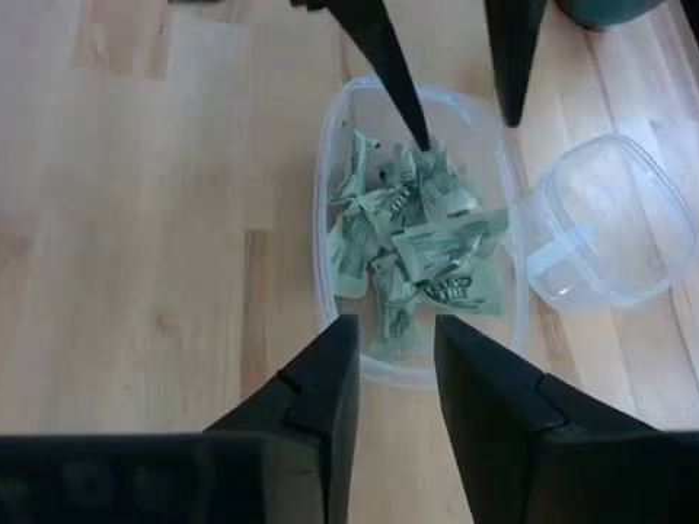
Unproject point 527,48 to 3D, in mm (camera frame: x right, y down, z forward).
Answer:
(65, -78, 171)

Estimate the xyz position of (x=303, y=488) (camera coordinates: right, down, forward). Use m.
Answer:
(-0.004, 0.021, 0.043)

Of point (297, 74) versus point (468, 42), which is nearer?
point (297, 74)

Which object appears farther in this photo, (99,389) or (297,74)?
(297,74)

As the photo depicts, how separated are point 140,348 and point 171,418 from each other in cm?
3.2

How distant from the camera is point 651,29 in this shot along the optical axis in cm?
41.1

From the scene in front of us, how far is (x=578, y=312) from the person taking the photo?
276 mm

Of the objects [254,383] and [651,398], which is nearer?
[254,383]

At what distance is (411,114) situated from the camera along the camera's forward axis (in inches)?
7.24

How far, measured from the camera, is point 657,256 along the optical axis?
1.025 ft

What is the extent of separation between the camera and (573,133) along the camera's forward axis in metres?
0.331

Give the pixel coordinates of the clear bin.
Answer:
[417,233]

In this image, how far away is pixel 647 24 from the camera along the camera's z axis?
0.413 metres

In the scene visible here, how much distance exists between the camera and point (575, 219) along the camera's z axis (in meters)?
0.301

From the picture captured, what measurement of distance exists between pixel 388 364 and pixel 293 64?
17.9 centimetres

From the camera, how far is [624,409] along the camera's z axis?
0.858 ft

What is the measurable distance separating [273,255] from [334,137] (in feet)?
0.207

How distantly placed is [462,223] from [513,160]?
103 mm
